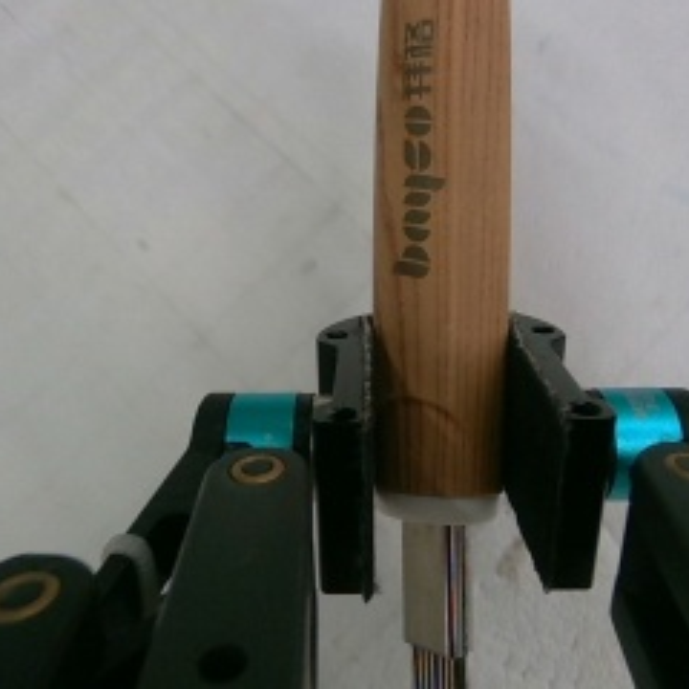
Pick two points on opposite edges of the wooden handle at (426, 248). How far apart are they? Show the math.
True size ≈ 2.0 cm
Edges: (377, 248), (506, 248)
Size in pixels = 506 − 377 = 129 px
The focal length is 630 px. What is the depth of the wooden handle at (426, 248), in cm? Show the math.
Depth = focal length × true size ÷ size in pixels = 630 × 2.0 ÷ 129 = 9.8 cm
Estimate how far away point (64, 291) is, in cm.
15.8
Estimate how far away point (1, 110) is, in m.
0.172
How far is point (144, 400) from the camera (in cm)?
14.9
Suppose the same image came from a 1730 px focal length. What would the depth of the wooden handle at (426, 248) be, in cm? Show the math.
Depth = focal length × true size ÷ size in pixels = 1730 × 2.0 ÷ 129 = 26.8 cm
